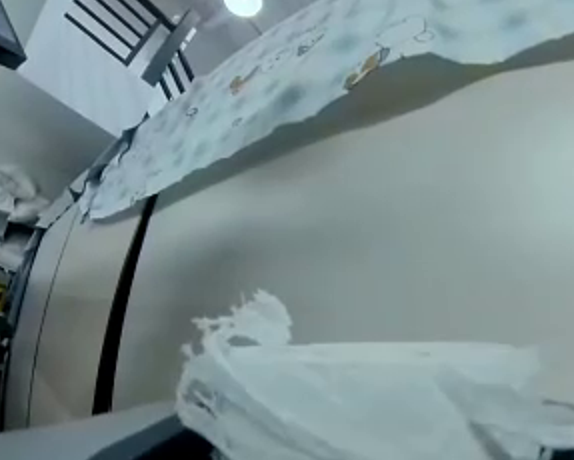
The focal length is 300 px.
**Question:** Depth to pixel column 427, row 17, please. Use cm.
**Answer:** 26 centimetres

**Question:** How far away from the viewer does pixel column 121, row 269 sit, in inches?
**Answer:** 26 inches

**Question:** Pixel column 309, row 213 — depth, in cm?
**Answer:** 32 centimetres

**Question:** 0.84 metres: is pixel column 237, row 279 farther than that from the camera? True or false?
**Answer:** False

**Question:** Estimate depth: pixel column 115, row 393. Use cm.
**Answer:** 51 centimetres

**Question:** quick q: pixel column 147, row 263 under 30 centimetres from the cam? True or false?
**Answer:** False

